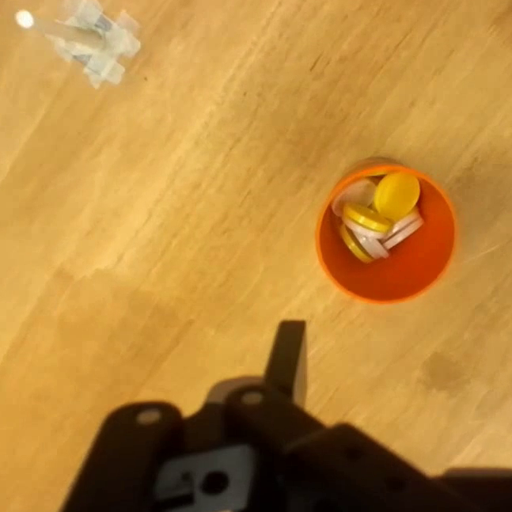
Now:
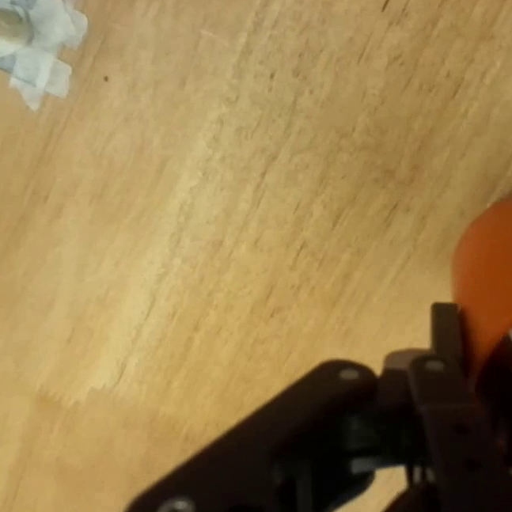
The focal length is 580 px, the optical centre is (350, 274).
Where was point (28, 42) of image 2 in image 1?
[101, 49]
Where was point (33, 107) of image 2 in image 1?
[95, 86]
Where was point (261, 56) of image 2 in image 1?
[240, 82]
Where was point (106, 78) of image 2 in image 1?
[145, 78]
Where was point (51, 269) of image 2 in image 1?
[85, 187]
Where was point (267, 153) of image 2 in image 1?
[235, 136]
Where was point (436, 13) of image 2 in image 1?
[338, 77]
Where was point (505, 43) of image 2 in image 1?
[372, 99]
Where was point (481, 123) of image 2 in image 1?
[356, 139]
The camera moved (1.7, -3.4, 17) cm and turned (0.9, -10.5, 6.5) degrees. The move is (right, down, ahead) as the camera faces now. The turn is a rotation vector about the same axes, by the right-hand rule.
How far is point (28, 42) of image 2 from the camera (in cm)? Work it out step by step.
Same point in image 1: (101, 49)
Lens distortion: small
With the camera's turn undone = (101, 49) rotated by (-0.9, 10.5, -6.5) degrees = (198, 95)
Parallax in x = 198 - 28 = 170 px
Pixels from centre = 198 - 350 = -152 px
Depth = (focal length × move right - pixels from centre × move ahead) / parallax = (580 × 1.7 - (-152) × 17) / 170 = (986 - (-2584)) / 170 = 3570 / 170 = 21.0 cm
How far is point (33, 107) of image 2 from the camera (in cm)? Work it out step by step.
Same point in image 1: (95, 86)
Lens distortion: small
With the camera's turn undone = (95, 86) rotated by (-0.9, 10.5, -6.5) degrees = (197, 130)
Parallax in x = 197 - 33 = 164 px
Pixels from centre = 197 - 350 = -153 px
Depth = (focal length × move right - pixels from centre × move ahead) / parallax = (580 × 1.7 - (-153) × 17) / 164 = (986 - (-2601)) / 164 = 3587 / 164 = 21.9 cm
